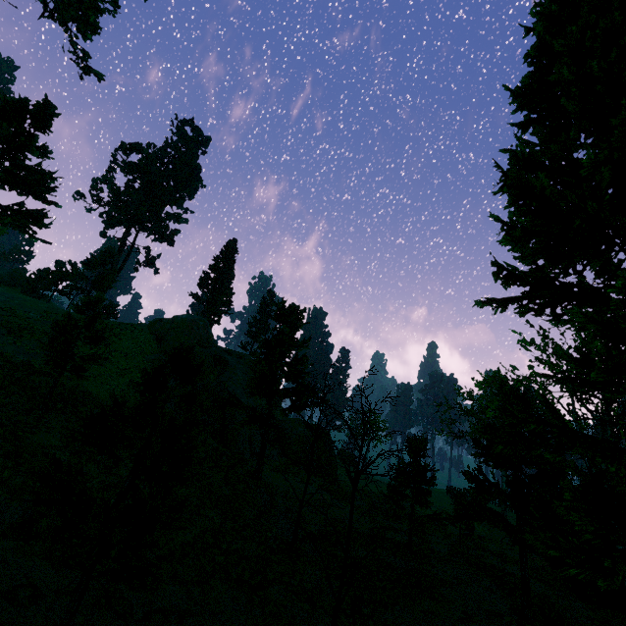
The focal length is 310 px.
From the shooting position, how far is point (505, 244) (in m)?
8.94

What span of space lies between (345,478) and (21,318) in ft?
127

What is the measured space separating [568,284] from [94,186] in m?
54.4

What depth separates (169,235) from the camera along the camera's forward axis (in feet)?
174

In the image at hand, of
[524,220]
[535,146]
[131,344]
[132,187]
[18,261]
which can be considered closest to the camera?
[524,220]

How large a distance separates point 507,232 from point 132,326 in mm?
34568

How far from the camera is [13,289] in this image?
5736cm

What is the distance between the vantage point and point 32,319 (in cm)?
2811

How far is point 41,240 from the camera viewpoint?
75.8 ft

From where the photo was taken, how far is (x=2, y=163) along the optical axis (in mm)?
21946

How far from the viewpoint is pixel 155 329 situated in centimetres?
3326

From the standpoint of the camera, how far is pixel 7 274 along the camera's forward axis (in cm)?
5817

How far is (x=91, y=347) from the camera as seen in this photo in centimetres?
2805

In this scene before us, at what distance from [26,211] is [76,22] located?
15973mm

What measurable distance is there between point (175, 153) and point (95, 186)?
17200 millimetres

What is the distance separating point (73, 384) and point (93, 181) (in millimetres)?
42219

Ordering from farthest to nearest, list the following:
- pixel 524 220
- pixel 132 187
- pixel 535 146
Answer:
pixel 132 187 > pixel 535 146 > pixel 524 220

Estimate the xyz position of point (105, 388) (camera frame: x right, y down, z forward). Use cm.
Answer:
(-1687, 613, 2546)

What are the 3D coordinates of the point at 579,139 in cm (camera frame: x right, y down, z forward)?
(958, -622, 1132)

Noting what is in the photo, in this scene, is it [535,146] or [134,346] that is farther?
[134,346]

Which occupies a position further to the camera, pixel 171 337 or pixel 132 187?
pixel 132 187

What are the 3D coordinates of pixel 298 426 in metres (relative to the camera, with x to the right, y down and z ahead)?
(-1.57, 12.31, 33.95)
